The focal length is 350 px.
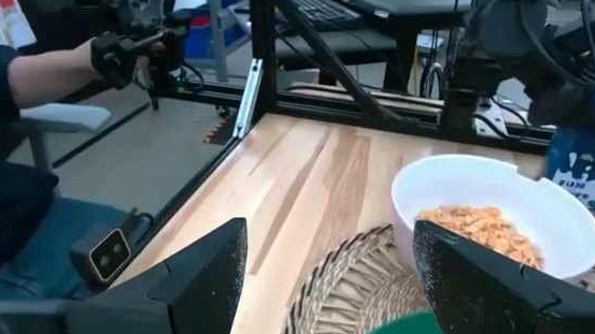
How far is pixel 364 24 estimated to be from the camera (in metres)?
1.02

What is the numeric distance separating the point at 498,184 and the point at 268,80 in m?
0.44

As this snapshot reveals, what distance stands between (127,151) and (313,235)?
197.5 centimetres

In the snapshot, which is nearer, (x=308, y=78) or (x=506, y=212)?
(x=506, y=212)

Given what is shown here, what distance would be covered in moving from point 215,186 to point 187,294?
0.46m

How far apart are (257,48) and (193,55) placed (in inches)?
74.97

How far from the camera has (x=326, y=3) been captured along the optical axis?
1.16m

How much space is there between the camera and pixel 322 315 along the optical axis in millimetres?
336

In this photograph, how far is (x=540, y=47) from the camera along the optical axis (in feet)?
1.19

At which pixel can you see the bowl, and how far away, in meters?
(500, 221), 0.381 meters

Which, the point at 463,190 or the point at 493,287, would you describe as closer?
the point at 493,287

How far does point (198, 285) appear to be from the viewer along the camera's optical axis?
6.7cm

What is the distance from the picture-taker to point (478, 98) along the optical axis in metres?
0.58

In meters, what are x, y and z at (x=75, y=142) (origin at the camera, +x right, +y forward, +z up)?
(-1.391, 2.187, 0.155)

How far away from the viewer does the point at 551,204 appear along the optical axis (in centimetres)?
35.8

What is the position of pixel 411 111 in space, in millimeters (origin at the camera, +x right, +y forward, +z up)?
(224, 686, 110)

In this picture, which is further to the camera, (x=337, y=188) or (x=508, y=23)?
(x=337, y=188)

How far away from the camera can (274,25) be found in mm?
615
